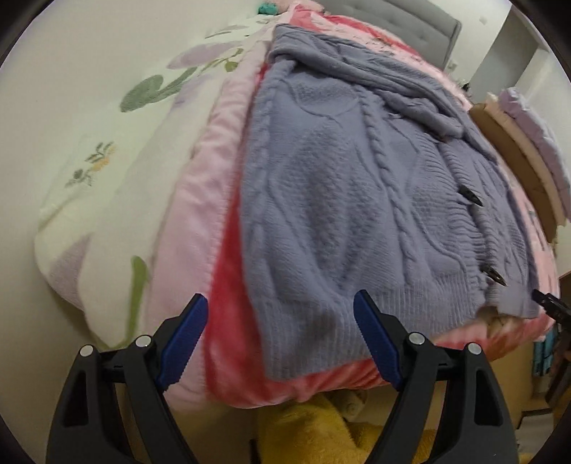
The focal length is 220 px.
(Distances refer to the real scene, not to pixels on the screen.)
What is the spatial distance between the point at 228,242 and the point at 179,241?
3.5 centimetres

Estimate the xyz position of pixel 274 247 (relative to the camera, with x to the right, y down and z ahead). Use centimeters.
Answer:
(-0.7, 1.0, 14.1)

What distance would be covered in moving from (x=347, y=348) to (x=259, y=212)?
10.7 centimetres

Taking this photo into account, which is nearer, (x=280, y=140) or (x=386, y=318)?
(x=386, y=318)

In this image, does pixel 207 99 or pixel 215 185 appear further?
pixel 207 99

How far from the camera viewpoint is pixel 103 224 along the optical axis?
15.3 centimetres

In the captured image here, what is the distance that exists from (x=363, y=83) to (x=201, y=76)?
0.816ft

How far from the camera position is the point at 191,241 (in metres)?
0.14

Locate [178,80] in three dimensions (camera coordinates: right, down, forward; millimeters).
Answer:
(-192, -279, 299)

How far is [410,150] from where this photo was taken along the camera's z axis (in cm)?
23.1

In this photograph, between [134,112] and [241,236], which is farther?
[134,112]

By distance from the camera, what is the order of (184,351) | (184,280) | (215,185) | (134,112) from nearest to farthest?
(184,351)
(184,280)
(215,185)
(134,112)

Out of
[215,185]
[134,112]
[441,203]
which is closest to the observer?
[215,185]

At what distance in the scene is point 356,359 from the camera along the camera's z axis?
125 millimetres

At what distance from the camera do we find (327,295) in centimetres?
13.6

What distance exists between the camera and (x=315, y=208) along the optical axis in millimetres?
158

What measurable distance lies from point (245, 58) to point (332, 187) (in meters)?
0.29

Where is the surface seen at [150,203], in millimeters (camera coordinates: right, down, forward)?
(-113, -25, 160)

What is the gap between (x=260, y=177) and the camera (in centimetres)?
15.9

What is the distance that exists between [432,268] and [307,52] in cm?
31.7

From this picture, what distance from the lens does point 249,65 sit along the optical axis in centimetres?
24.7

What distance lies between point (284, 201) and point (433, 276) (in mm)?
137

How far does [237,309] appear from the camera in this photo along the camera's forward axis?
0.451ft
